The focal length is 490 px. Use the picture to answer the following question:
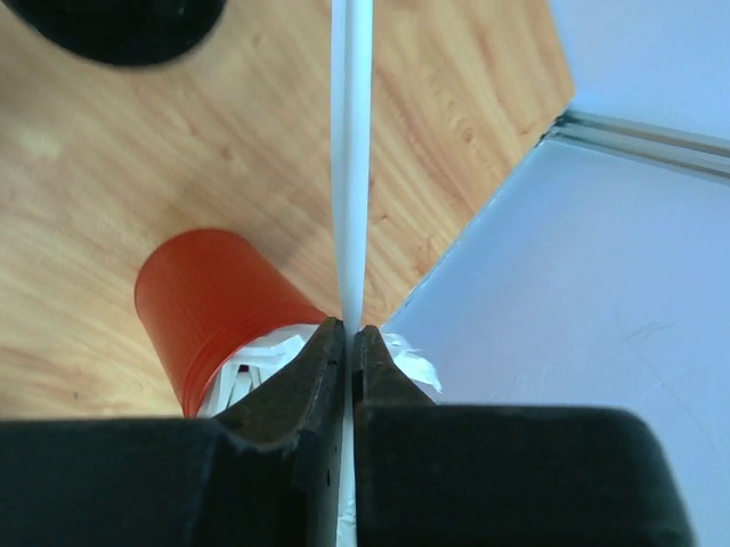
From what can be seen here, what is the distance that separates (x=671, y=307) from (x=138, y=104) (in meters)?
0.476

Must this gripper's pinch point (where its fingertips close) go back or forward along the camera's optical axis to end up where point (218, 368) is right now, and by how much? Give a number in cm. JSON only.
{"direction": "forward", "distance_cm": 11.1}

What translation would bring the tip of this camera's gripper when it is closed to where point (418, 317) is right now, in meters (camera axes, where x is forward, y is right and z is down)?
(0.449, 0.069, 0.036)

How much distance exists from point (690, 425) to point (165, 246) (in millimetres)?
443

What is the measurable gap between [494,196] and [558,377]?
24.7 centimetres

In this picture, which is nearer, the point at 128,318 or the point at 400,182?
the point at 128,318

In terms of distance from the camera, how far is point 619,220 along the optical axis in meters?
0.523

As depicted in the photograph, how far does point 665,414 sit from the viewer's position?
0.410 meters

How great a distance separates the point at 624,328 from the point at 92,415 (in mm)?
477

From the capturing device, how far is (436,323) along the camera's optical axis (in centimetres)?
58.3

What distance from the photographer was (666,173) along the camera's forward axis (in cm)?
52.1

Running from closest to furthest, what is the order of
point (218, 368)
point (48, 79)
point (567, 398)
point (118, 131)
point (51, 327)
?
1. point (218, 368)
2. point (48, 79)
3. point (118, 131)
4. point (51, 327)
5. point (567, 398)

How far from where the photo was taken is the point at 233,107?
0.358m

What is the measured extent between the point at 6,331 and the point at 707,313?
1.839ft

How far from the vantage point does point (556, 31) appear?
51.3cm

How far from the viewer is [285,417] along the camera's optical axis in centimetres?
7.7

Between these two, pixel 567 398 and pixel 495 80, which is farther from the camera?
pixel 495 80

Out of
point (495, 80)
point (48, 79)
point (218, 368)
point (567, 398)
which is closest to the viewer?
point (218, 368)

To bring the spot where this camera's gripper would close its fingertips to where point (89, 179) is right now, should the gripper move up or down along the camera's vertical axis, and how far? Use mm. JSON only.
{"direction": "up", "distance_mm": 80}

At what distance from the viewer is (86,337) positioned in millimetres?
366

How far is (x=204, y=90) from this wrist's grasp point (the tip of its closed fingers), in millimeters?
265

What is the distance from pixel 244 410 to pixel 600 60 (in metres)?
0.563

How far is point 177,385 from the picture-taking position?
0.938ft

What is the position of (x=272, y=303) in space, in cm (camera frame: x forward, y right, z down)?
(29.2, -5.5, 1.8)

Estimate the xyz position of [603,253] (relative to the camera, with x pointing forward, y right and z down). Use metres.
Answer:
(0.513, 0.253, -0.021)

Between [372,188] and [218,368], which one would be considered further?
[372,188]

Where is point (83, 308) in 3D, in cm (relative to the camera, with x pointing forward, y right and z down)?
(35.7, -20.5, 2.5)
